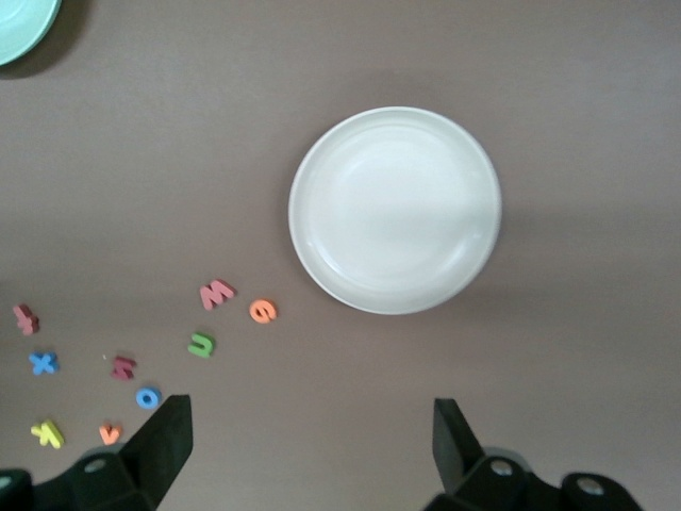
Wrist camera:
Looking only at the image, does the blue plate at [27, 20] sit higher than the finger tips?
Yes
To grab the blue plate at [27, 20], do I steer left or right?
Left
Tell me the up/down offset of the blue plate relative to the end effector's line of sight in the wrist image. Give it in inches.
Up by 9.6 inches
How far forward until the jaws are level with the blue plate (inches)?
9.1 inches
